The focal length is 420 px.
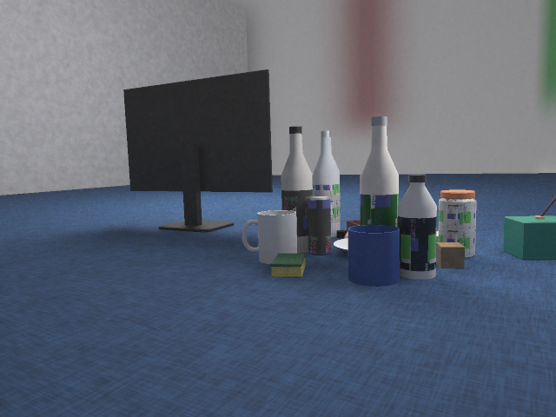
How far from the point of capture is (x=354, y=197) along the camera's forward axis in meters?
2.370

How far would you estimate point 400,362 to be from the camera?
454 millimetres

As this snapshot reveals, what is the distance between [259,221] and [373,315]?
1.268 feet

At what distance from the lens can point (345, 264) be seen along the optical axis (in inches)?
34.72

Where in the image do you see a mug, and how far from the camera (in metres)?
(373, 254), 0.720 metres

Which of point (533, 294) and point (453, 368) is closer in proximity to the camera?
point (453, 368)

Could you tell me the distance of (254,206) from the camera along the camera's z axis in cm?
206.5

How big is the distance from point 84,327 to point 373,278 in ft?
1.504

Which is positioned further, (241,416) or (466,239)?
(466,239)

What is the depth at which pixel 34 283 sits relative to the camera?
80.5 centimetres

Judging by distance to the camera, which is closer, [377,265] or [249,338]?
[249,338]

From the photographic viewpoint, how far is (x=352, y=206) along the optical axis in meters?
1.945

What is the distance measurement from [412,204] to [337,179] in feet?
1.466

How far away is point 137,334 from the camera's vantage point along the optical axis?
55.2 centimetres

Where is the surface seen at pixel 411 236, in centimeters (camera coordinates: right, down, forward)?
(24.1, 5.1, 75.6)

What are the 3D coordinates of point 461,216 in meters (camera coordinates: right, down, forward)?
(0.387, 0.017, 0.881)

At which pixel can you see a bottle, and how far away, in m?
[417,231], 0.751 m

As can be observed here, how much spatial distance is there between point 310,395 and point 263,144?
3.201ft

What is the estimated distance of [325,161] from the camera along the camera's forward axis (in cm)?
118.1
